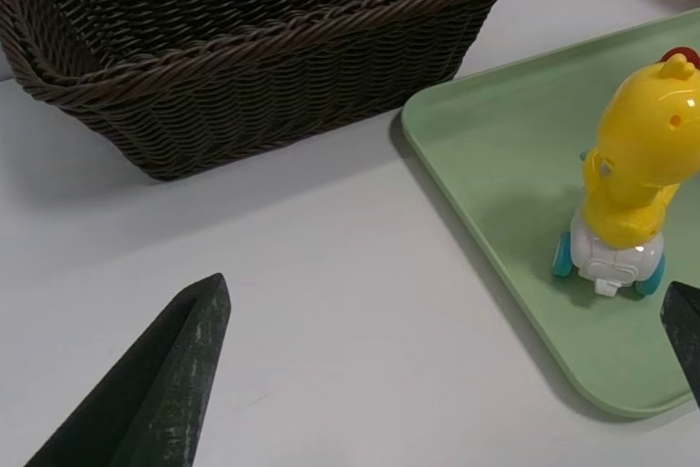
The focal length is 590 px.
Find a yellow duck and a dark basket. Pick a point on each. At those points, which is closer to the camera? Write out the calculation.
Yellow duck: at (659, 117), depth ≈ 24.3 cm
Dark basket: at (204, 72), depth ≈ 29.3 cm
Depths: 24.3 < 29.3
Answer: yellow duck
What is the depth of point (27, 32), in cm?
30.0
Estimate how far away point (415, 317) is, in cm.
32.2
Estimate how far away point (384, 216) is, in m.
0.363
